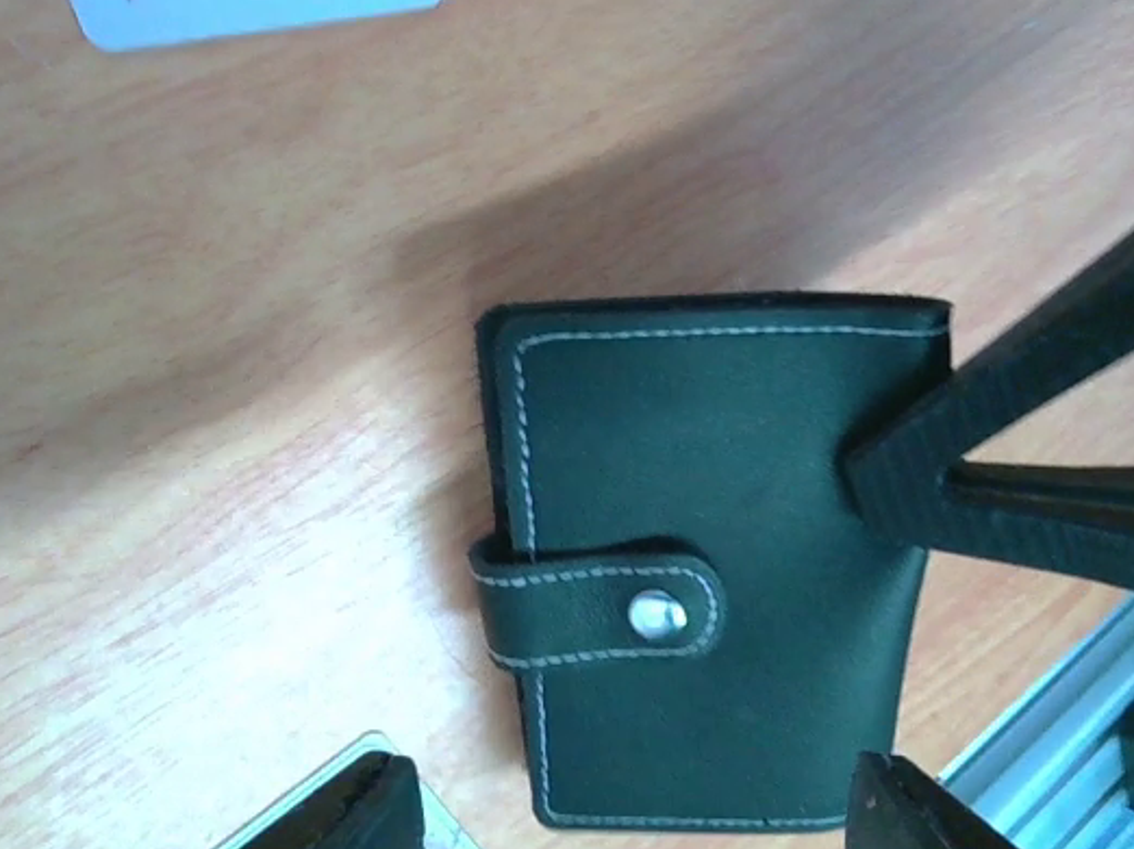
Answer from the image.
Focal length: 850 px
(1) Taking the card holder located at 700,617 as reference, does the white card located at 124,16 lie to the right or left of it in the picture?
Solution: left
(2) Check this for me: is the card holder located at 700,617 wider than 58mm? Return a boolean.
Solution: true
(3) In image coordinates, must the card holder located at 700,617 move up or down to reach the white card located at 124,16?
Solution: up
